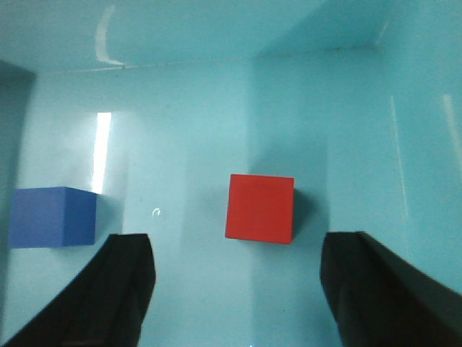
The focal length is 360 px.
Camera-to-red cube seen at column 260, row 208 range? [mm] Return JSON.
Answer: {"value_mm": 192}
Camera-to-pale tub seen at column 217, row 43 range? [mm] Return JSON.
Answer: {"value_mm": 237}
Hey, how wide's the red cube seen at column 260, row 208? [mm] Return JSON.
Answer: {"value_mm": 35}
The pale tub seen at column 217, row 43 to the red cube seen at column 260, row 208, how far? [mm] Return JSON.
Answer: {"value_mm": 116}
